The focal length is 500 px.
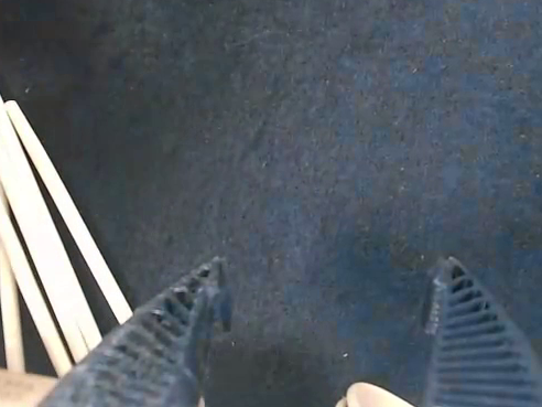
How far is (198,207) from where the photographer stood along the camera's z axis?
187 mm

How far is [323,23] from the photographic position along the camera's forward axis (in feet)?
0.64

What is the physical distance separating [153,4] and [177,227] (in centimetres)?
8.7

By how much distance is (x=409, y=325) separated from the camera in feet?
0.60

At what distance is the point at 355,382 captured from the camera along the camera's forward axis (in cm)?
18.2

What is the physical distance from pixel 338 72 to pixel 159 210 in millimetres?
86

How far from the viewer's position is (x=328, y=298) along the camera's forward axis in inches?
7.28

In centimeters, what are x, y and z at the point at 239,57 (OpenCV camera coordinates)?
(-1.2, -5.6, 19.3)

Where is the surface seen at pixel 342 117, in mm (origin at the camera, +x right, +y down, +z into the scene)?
(27, -33, 191)

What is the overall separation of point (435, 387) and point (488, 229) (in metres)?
0.11

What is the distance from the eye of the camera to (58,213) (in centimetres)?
18.5

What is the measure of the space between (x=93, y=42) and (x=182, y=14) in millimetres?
36

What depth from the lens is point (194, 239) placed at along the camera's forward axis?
186 millimetres

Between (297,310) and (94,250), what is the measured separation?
0.08 meters

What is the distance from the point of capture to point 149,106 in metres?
0.19

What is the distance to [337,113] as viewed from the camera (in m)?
0.19

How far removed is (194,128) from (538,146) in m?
0.13

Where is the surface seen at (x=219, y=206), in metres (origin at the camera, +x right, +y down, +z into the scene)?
(-0.019, 0.001, 0.187)
